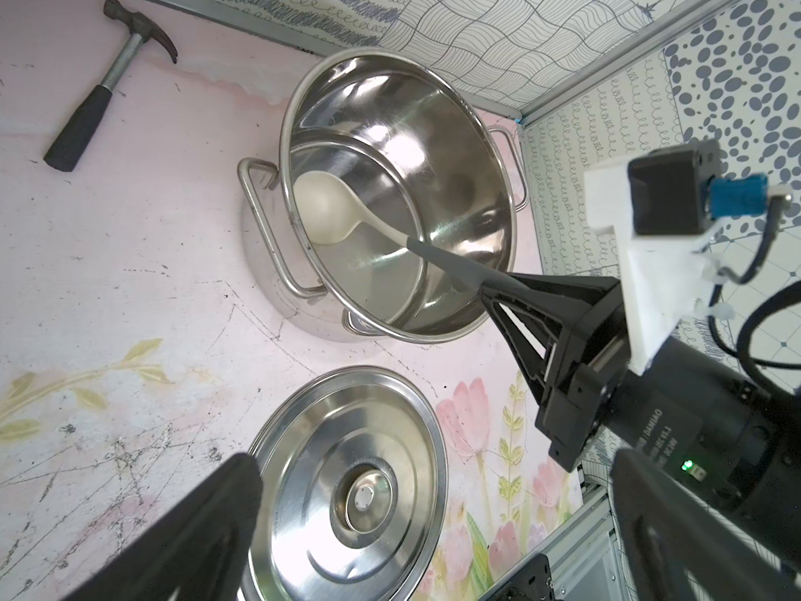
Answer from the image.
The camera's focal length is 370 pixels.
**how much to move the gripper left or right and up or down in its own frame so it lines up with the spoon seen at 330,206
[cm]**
left by 11.1 cm / down by 3.9 cm

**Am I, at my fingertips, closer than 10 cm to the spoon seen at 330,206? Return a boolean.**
false

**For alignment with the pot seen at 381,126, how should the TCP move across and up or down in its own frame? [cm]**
left by 6.6 cm / up by 2.2 cm

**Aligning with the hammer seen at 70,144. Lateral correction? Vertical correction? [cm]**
left by 31.2 cm / up by 3.0 cm

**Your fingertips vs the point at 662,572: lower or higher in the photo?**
higher

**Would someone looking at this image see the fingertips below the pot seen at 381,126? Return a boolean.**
true

